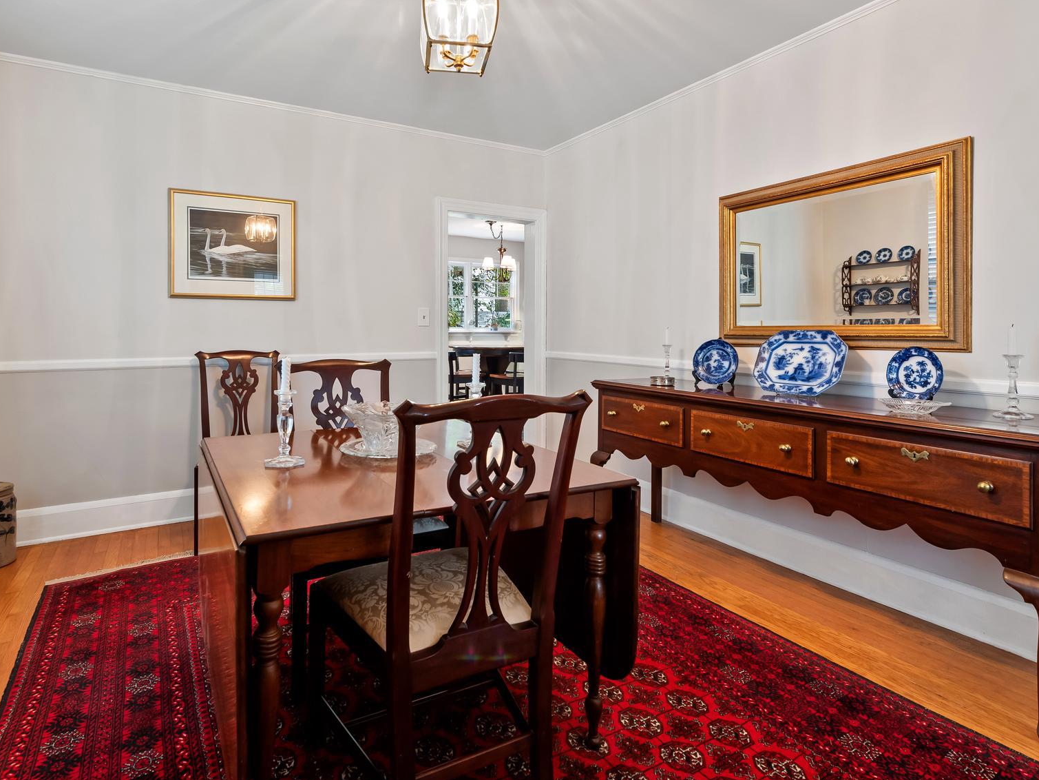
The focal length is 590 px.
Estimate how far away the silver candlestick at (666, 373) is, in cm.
316.7
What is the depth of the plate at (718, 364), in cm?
297.4
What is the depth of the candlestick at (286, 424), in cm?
175.4
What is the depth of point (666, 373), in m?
3.101
